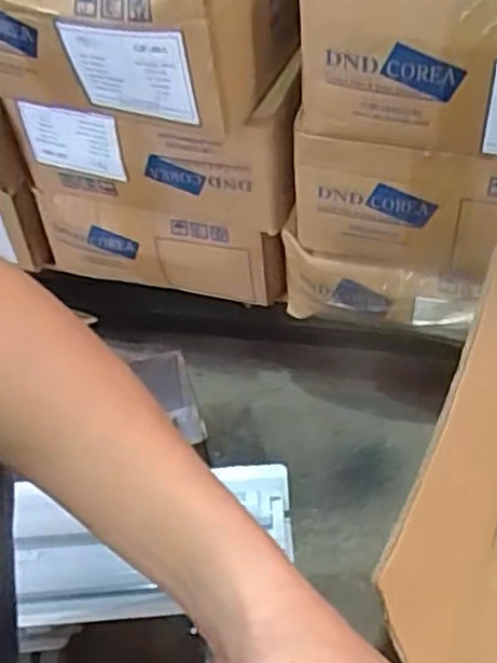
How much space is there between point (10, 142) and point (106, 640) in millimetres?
504

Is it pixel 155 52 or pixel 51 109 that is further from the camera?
pixel 51 109

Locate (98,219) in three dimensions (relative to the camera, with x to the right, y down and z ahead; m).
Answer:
(-0.159, -0.120, 0.839)

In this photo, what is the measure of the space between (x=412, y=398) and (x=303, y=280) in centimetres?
25.3

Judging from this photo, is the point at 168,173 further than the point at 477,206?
Yes

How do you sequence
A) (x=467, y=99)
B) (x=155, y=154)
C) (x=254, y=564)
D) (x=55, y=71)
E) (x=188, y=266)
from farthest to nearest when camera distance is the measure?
(x=188, y=266) > (x=155, y=154) > (x=55, y=71) > (x=467, y=99) > (x=254, y=564)

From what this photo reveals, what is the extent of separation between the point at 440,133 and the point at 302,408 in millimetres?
453

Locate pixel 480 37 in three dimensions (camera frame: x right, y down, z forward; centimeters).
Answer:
(16.2, -20.5, 52.8)

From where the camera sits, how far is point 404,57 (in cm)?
55.9

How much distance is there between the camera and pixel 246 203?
73.9 centimetres

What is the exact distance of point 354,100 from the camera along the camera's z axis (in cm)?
60.6

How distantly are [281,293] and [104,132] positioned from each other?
259 millimetres

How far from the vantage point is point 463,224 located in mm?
672

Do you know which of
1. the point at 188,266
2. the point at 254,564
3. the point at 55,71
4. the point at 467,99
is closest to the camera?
the point at 254,564

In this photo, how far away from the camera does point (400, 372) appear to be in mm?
972

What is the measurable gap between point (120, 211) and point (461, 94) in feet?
1.278

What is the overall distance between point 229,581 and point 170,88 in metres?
0.444

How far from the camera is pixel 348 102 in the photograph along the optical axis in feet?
2.001

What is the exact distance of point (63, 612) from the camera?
22.58 inches

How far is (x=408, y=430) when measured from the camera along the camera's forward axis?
0.913 m

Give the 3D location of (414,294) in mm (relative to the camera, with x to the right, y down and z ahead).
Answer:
(166, -37, 751)

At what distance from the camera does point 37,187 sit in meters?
0.839

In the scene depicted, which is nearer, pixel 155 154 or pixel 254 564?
pixel 254 564
